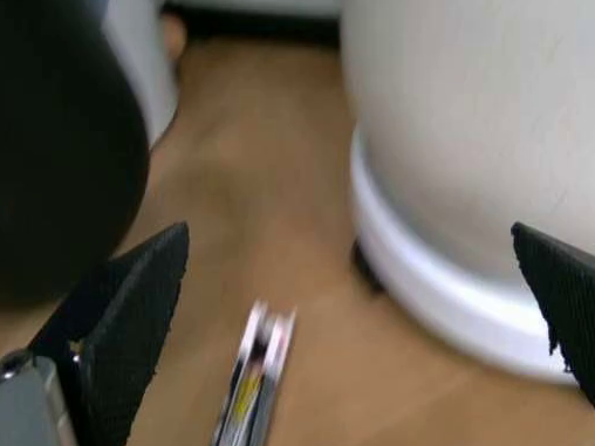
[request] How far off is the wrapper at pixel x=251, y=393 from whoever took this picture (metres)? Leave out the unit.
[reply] 0.399
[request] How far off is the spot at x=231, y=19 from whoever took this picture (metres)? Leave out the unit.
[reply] 0.958
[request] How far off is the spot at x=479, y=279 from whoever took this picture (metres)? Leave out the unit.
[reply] 0.341
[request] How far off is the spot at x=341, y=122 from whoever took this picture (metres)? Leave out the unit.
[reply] 0.716
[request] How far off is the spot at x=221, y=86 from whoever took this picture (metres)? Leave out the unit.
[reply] 0.857
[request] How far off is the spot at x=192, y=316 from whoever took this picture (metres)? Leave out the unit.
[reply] 0.501
